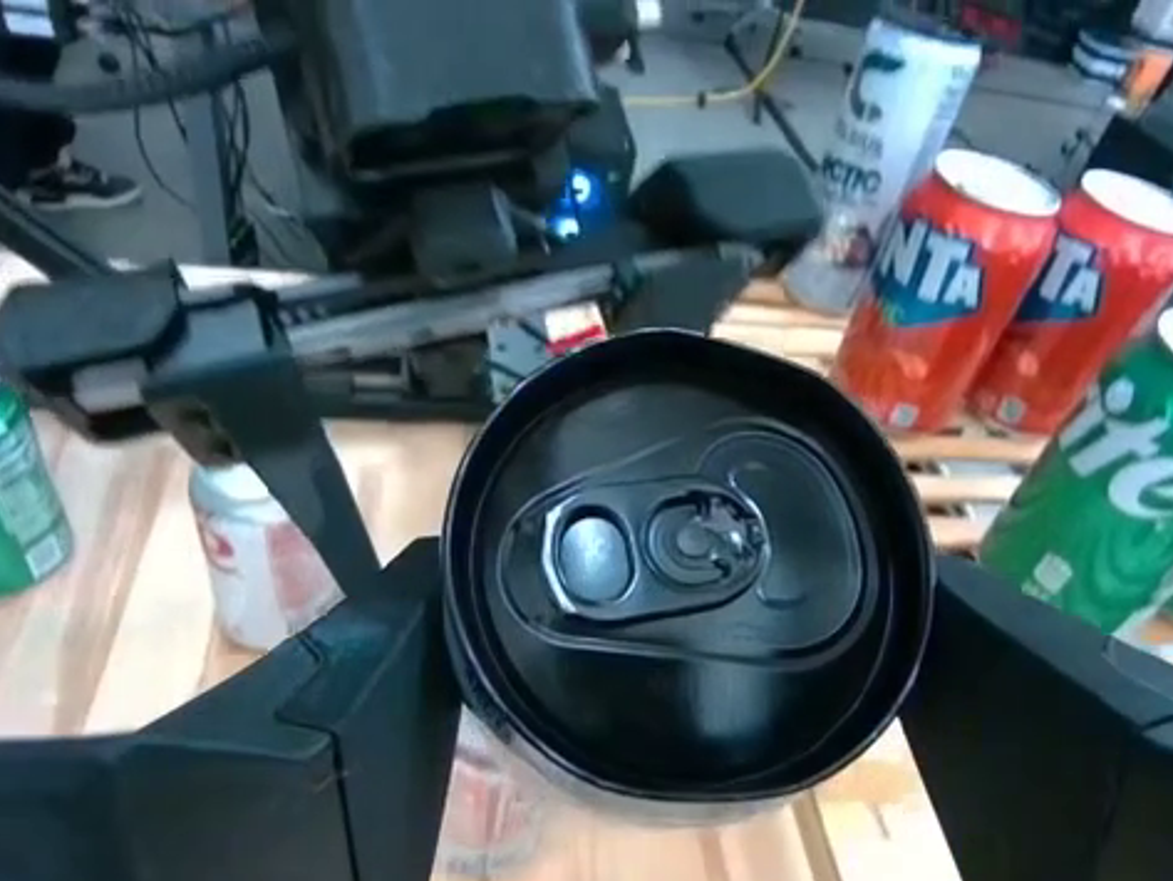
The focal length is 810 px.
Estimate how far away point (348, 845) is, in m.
0.07
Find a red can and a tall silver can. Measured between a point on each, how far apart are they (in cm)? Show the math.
Red can: at (1117, 269), depth ~ 34.9 cm
Tall silver can: at (913, 73), depth ~ 38.3 cm
Gap in the image plane ~ 12.6 cm
Depth gap = 38.3 - 34.9 = 3.4 cm
Distance = sqrt(gap in the image plane**2 + depth gap**2) = sqrt(12.6**2 + 3.4**2) = 13.1 cm
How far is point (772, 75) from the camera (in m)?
3.97
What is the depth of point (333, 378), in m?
0.58
